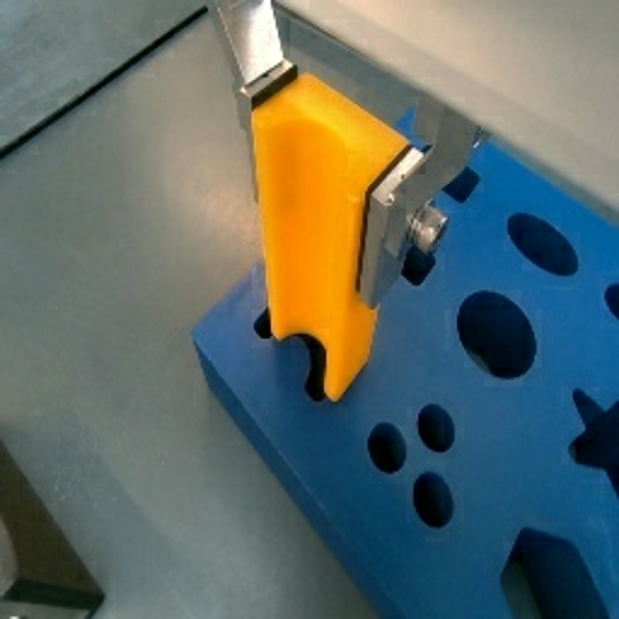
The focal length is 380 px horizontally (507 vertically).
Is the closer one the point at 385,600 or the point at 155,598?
the point at 385,600

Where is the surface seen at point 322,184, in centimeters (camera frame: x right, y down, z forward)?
(0.7, -3.4, 13.6)

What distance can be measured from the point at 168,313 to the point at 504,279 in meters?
0.222

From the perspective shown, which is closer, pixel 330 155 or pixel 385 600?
pixel 330 155

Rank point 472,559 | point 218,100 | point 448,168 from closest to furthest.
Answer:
point 448,168 < point 472,559 < point 218,100

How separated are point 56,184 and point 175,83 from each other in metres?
0.139

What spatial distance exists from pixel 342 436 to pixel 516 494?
82 mm

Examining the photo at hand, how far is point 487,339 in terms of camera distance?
24.3cm

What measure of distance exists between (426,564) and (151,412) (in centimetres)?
17.2

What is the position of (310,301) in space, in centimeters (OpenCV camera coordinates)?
(0.4, -0.3, 17.7)

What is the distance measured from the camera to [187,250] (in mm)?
294

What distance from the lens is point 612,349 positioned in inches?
8.08

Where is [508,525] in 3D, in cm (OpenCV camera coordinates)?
(9.2, 7.3, 16.7)

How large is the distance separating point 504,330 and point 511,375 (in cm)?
2.2

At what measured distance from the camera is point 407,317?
0.212 m

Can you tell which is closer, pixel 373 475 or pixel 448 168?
pixel 448 168

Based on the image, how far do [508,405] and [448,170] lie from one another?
0.422 feet

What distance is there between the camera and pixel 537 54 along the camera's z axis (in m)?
0.060

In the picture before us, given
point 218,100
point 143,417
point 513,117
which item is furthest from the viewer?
point 218,100

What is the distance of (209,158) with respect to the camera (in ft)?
1.108

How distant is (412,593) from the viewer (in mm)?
156

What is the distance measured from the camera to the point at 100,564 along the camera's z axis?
0.203 meters

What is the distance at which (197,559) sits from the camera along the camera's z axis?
0.671 feet
